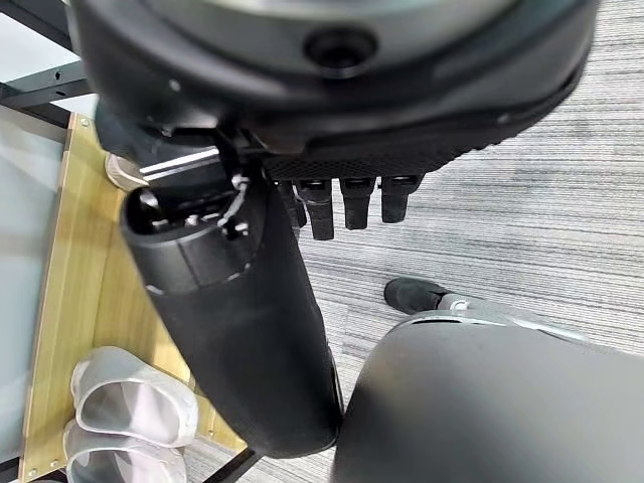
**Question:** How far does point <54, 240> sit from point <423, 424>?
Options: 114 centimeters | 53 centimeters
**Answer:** 53 centimeters

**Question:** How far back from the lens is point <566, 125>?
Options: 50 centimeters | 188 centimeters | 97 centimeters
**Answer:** 50 centimeters

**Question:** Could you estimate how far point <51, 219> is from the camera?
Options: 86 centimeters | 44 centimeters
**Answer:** 44 centimeters

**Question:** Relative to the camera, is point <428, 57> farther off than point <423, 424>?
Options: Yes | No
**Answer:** No

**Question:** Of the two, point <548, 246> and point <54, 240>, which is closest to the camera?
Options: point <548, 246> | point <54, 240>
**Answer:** point <54, 240>

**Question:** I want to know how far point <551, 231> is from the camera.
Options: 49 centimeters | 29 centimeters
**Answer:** 49 centimeters

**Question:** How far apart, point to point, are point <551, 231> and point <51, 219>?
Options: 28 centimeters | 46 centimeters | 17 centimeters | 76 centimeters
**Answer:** 76 centimeters

